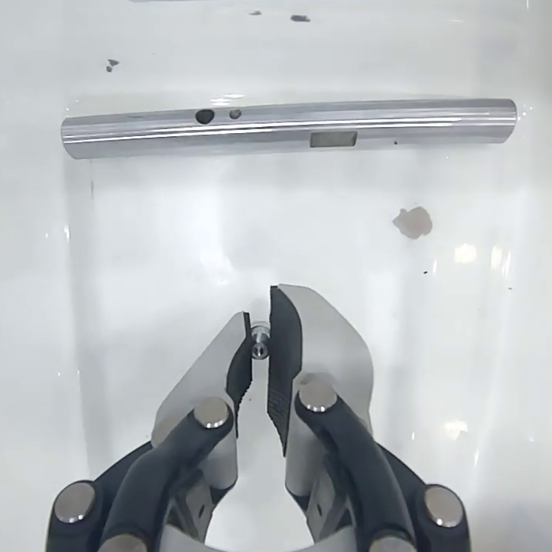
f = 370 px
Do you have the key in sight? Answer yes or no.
no
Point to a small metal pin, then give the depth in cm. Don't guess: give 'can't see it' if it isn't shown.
column 258, row 343, 12.0 cm
